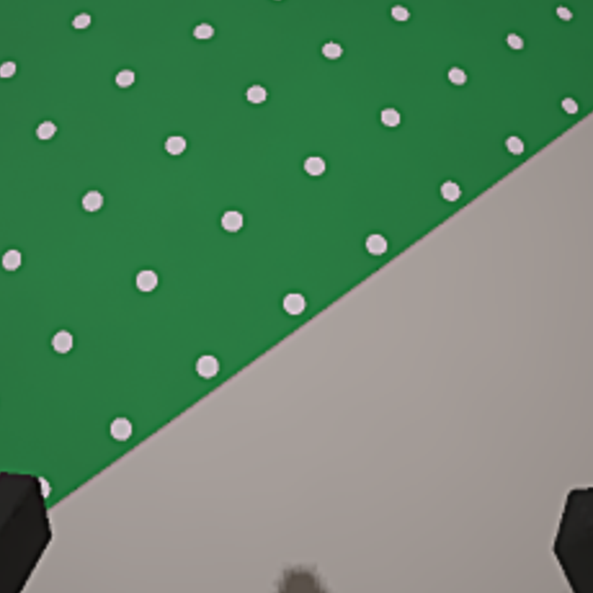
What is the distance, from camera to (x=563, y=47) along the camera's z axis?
22.8 cm

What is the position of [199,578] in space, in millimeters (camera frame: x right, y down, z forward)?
(-31, 90, 181)

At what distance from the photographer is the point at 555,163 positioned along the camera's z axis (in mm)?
217

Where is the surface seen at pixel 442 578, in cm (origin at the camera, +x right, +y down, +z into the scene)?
(4.9, 9.3, 18.6)

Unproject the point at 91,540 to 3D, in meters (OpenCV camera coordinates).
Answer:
(-0.066, 0.078, 0.180)

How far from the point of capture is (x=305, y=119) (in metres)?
0.212

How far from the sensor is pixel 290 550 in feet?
0.605

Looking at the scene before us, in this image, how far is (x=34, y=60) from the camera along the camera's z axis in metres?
0.209

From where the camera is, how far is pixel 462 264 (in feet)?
0.678

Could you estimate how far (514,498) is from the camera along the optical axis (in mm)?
193

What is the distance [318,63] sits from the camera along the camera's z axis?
0.216 metres

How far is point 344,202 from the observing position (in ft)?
0.678
